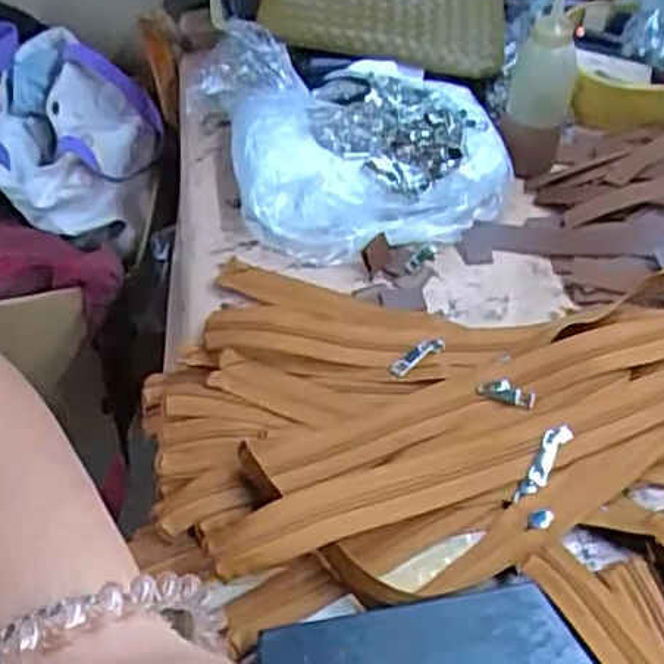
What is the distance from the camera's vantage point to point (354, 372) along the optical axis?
1.750 ft

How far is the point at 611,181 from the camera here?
623 millimetres

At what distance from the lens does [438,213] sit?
2.018ft

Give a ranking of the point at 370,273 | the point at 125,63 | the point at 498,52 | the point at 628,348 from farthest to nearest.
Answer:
the point at 125,63 > the point at 498,52 > the point at 370,273 > the point at 628,348

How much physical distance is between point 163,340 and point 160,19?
29.7 cm

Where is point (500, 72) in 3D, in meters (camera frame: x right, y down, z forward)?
(0.142, -0.219, 0.691)

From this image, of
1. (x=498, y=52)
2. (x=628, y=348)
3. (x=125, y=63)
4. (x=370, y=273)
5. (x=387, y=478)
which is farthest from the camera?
(x=125, y=63)

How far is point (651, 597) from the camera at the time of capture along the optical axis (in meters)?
0.413

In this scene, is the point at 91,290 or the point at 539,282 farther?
the point at 91,290

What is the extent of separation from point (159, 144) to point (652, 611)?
24.92 inches

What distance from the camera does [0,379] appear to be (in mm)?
305

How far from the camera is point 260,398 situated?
513 millimetres

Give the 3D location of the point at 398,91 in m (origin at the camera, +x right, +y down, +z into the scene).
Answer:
(0.052, -0.187, 0.640)

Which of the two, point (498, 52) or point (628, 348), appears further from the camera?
point (498, 52)

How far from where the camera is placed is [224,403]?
19.98 inches

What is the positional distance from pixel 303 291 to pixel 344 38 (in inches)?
9.17

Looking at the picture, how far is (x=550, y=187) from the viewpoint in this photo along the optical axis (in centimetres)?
66.1

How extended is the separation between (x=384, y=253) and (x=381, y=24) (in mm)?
205

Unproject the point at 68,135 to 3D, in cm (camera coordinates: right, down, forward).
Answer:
(-25.7, -19.1, 81.0)

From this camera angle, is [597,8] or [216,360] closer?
[216,360]

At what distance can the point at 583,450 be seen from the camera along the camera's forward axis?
0.482 m

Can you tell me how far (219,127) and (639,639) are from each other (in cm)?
51.2

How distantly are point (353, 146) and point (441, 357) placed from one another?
17.9 cm
